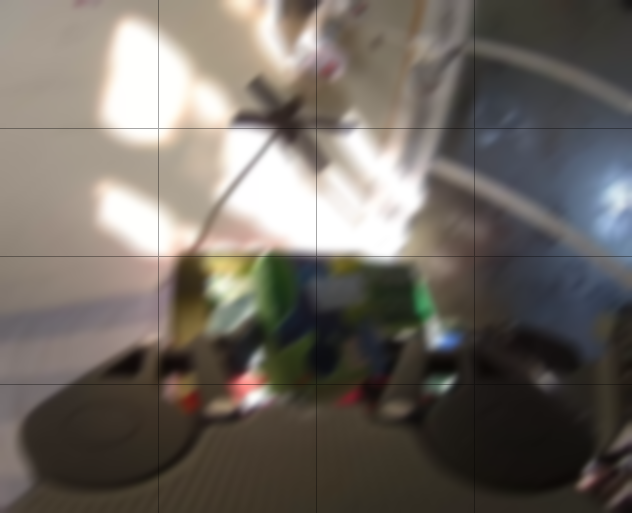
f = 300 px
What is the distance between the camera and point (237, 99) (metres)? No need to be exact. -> approximately 0.34 m
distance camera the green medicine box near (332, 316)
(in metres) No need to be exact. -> approximately 0.15 m
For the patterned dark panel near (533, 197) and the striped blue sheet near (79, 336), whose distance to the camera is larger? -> the patterned dark panel
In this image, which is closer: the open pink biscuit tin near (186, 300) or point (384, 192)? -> the open pink biscuit tin near (186, 300)
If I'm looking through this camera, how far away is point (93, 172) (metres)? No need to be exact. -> approximately 0.27 m
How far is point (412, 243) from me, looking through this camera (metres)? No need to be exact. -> approximately 0.62 m
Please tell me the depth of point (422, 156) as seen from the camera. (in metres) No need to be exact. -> approximately 0.55 m
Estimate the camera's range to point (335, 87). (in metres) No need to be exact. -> approximately 0.43 m
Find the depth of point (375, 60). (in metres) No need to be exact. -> approximately 0.44 m
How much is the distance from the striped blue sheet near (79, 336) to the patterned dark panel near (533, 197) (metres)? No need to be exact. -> approximately 0.71 m
